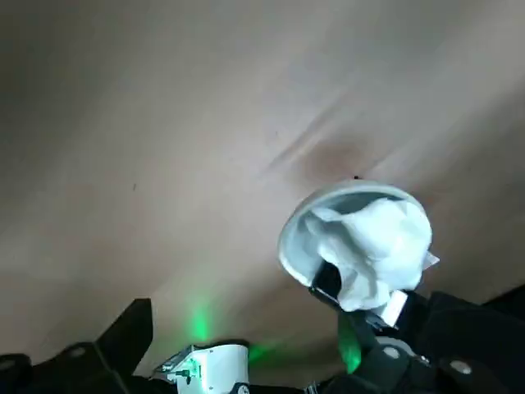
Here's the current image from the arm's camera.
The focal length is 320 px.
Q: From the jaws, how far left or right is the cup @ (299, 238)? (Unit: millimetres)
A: right by 36
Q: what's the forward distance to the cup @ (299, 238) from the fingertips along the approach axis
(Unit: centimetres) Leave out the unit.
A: 10.9
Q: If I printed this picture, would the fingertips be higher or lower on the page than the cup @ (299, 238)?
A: lower
